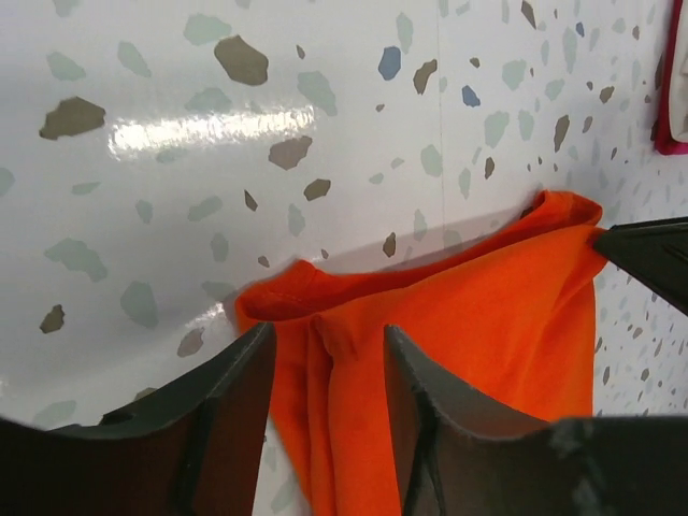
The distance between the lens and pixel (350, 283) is 20.1 cm.
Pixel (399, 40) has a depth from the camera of 19.3 cm.
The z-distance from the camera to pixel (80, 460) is 4.4 cm.
